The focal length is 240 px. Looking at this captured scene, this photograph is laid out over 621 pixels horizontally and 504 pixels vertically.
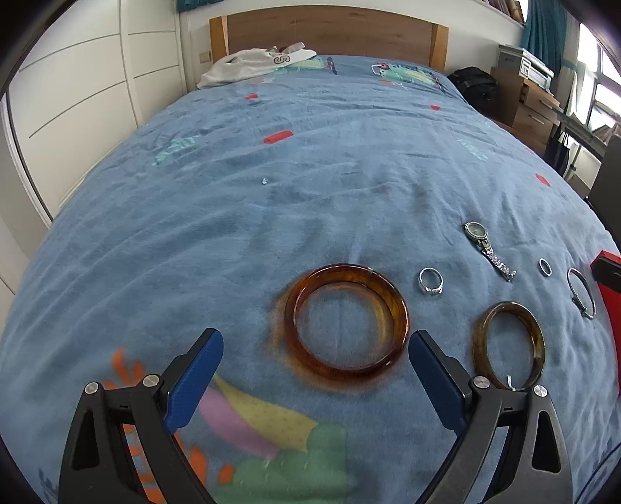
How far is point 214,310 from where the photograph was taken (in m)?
0.142

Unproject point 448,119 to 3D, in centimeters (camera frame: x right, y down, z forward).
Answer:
(33.6, -36.6, 45.5)

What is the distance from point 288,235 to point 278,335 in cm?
7.9

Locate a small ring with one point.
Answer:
[544,267]

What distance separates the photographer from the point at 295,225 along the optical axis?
0.188 metres

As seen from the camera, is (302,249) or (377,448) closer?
(377,448)

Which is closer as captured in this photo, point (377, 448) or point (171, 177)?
point (377, 448)

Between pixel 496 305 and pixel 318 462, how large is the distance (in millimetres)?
158

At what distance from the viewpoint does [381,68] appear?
86.2cm

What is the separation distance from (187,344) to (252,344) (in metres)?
0.043

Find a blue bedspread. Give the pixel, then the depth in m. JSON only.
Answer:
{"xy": [310, 186], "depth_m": 0.222}

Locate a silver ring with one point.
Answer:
(431, 280)

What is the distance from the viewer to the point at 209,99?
0.582 meters

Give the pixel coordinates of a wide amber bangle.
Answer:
(399, 306)

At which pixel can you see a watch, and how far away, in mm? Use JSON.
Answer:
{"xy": [486, 248], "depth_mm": 177}

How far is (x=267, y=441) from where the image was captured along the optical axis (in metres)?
0.098

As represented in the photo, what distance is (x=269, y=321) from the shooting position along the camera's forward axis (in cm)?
14.0

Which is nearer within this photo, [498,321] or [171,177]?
[498,321]

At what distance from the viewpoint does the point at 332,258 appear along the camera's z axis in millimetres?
168

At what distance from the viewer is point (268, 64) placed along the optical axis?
0.833 m

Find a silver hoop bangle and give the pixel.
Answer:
[581, 293]

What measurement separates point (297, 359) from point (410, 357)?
62mm

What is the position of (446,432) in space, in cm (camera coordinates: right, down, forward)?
(7.7, 9.8, 9.8)
